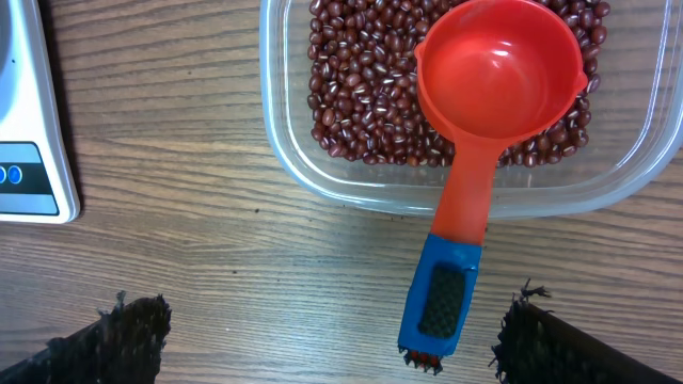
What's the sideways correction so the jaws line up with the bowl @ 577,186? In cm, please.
Maybe 9.5 cm to the right.

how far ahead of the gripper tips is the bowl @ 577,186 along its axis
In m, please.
The bowl @ 577,186: 0.054 m.

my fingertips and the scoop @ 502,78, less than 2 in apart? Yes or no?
No

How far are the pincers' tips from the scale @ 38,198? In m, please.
The scale @ 38,198 is 0.270 m away.

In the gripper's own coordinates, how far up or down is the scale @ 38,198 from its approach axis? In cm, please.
You'd move 3.8 cm down.

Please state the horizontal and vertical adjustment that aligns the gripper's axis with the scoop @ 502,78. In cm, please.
It's 7.4 cm to the right and 5.2 cm up in the gripper's frame.

